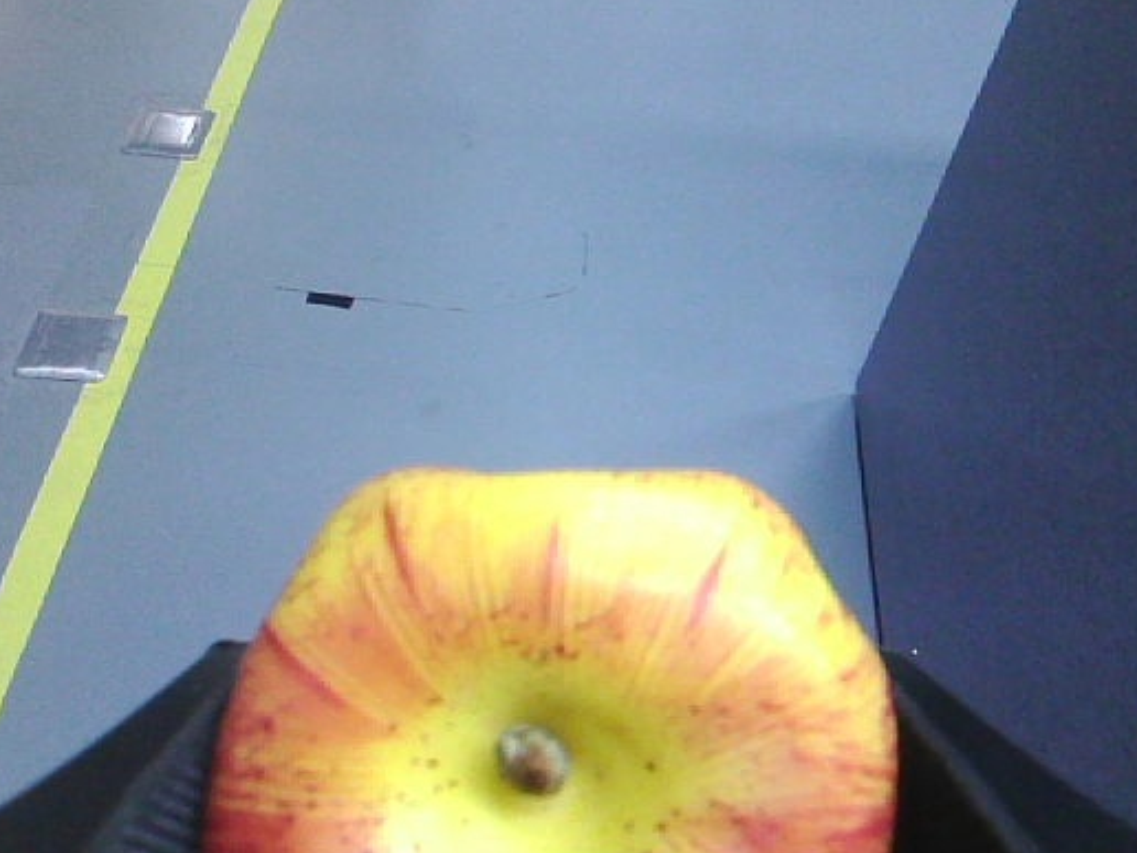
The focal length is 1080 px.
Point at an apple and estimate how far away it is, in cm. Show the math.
Position in the image: (556, 752)
Opposite edges: (219, 742), (893, 742)
Size in the image = 893 - 219 = 674 px
Real size ≈ 6.4 cm
Depth = focal length · real size / size in the image = 1080 · 6.4 / 674 = 10.3 cm
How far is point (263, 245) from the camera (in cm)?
156.7
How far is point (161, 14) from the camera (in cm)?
188.5
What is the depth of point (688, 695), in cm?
10.0
